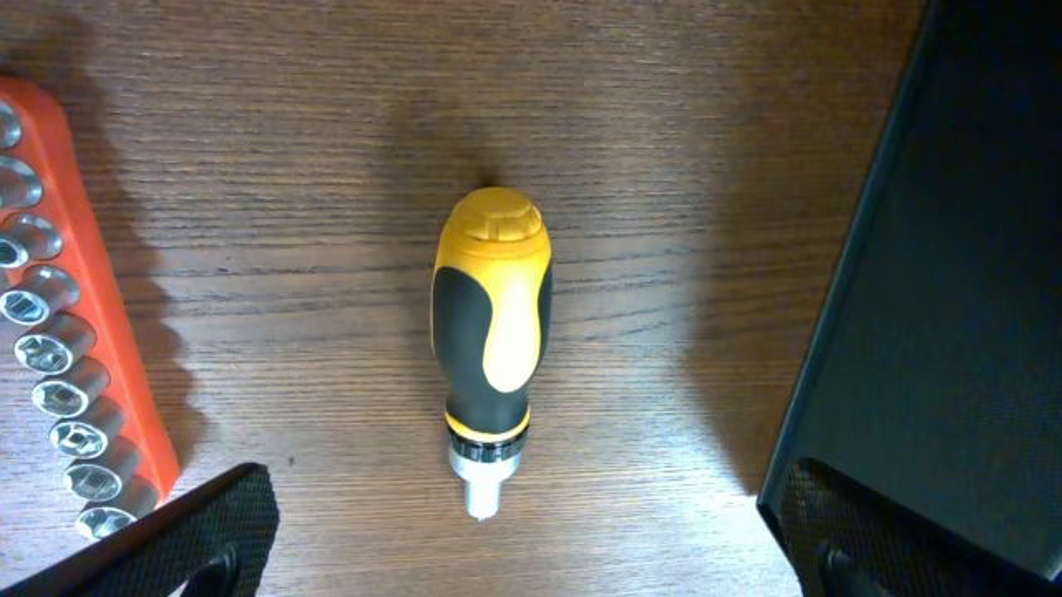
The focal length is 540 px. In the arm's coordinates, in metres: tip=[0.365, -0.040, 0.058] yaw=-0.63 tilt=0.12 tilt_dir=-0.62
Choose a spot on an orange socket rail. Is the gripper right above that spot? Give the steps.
Orange socket rail: pixel (42, 150)
Spot straight below the gripper: (510, 368)
Error right in the picture ≈ -0.097 m
Error up in the picture ≈ 0.050 m
Picture right, in the arm's axes = (cos(yaw), sin(yaw)) = (cos(-0.63), sin(-0.63)) = (0.808, -0.589)
Picture up, in the arm's axes = (-sin(yaw), cos(yaw)) = (0.589, 0.808)
Move = error right × picture right + error up × picture up = -0.097 × (0.808, -0.589) + 0.050 × (0.589, 0.808) = (-0.049, 0.098) m
Target = tip + move = (0.365, -0.040) + (-0.049, 0.098) = (0.316, 0.058) m
Length of the move = √((-0.049)² + 0.098²) = 0.110 m
Lined up (within 0.02 m)? 0.110 ≥ 0.02, so no
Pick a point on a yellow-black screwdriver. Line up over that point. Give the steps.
Yellow-black screwdriver: pixel (492, 282)
Spot straight below the gripper: (510, 368)
Error right in the picture ≈ -0.003 m
Error up in the picture ≈ 0.023 m
Picture right, in the arm's axes = (cos(yaw), sin(yaw)) = (cos(-0.63), sin(-0.63)) = (0.808, -0.589)
Picture up, in the arm's axes = (-sin(yaw), cos(yaw)) = (0.589, 0.808)
Move = error right × picture right + error up × picture up = -0.003 × (0.808, -0.589) + 0.023 × (0.589, 0.808) = (0.011, 0.020) m
Target = tip + move = (0.365, -0.040) + (0.011, 0.020) = (0.376, -0.020) m
Length of the move = √(0.011² + 0.020²) = 0.023 m
Already lined up (within 0.02 m)? 0.023 ≥ 0.02, so no
